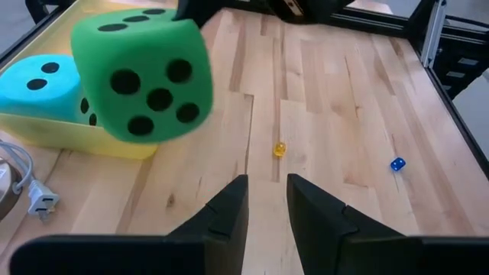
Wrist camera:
Q1. If the box drawn around the plug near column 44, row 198 is expanded until it covers the small purple die near column 398, row 163 too, which vertical edge of the box stays where it was, the left or right one?
(a) left
(b) right
A1. a

Q2. If the small purple die near column 398, row 163 is the target, is a leftward correction in the camera view the wrong move?
(a) yes
(b) no
A2. a

Q3. Turned upside down by a half turn, would the image show the plug in its left half?
(a) no
(b) yes
A3. a

